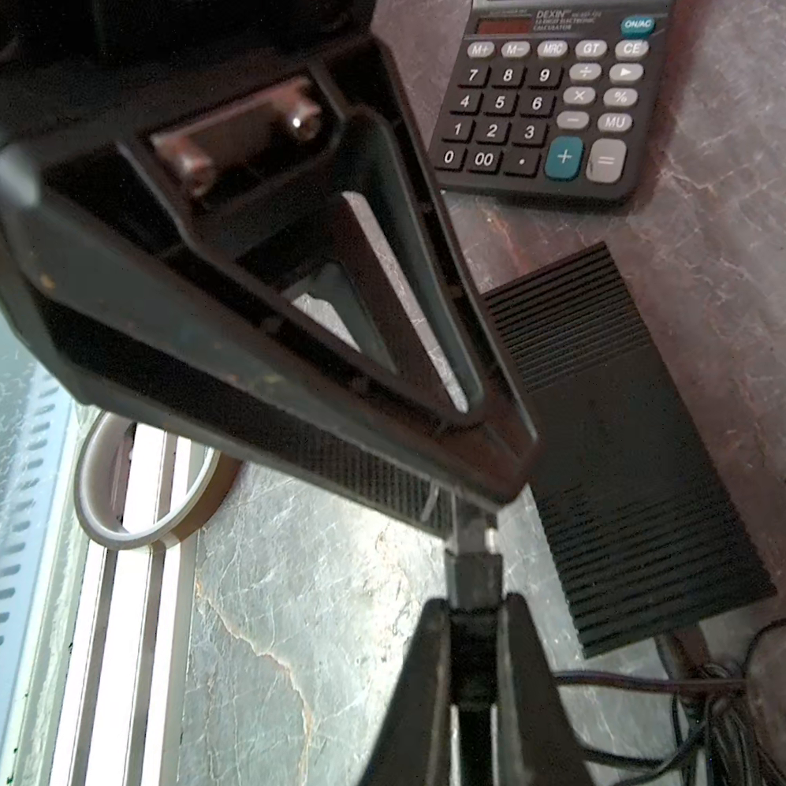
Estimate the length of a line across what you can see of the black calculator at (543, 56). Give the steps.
Actual span ≈ 11.8 cm
Edges: (461, 42), (661, 78)
Apparent span = √((661 - 461)² + (78 - 42)²) = 203 px
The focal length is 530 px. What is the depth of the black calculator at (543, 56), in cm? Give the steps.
Distance = focal length × actual span / apparent span = 530 × 11.8 / 203 = 30.8 cm
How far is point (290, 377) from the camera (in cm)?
7.6
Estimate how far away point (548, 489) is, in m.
0.202
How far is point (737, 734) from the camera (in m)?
0.174
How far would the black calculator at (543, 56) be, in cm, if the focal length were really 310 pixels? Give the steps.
Distance = focal length × actual span / apparent span = 310 × 11.8 / 203 = 18.0 cm
